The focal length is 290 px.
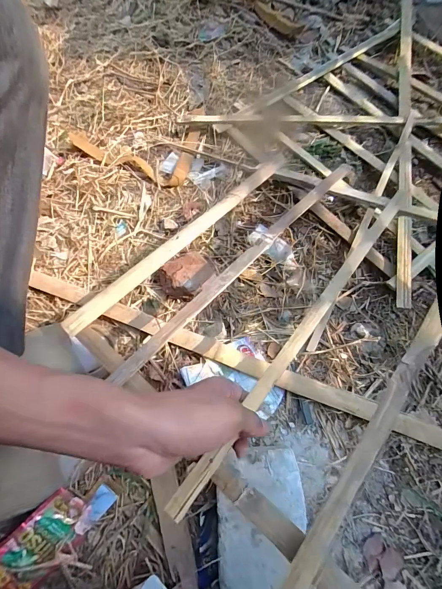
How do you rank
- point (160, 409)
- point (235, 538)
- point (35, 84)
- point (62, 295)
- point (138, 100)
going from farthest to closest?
point (138, 100) > point (62, 295) > point (235, 538) > point (35, 84) > point (160, 409)

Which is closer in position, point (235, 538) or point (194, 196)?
point (235, 538)

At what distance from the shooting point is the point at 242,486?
0.27 metres

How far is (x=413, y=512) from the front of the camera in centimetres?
39.2

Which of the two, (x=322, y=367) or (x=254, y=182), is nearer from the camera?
(x=322, y=367)

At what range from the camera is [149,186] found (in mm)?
563

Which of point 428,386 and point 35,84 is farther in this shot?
point 428,386

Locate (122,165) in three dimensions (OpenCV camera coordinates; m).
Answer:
(-0.191, -0.251, 0.573)

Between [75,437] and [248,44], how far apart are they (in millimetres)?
900

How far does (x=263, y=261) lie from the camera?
0.50 metres

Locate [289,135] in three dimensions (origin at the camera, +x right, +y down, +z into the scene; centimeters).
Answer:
(13.4, -31.5, 58.2)

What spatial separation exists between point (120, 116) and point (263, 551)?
0.76m

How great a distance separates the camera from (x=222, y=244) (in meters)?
0.52

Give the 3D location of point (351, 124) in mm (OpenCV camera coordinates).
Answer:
(257, -337, 583)

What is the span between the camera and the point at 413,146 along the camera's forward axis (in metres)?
0.56

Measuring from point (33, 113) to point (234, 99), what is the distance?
0.51 m

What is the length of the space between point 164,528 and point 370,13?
112.8 cm

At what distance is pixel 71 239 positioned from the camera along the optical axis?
51.5 cm

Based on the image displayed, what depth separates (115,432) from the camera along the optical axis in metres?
0.20

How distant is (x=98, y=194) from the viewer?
0.55 metres

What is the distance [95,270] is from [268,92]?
52.9 cm

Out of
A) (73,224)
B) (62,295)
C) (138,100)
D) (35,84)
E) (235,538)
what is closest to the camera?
(35,84)

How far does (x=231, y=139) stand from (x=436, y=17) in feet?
2.21
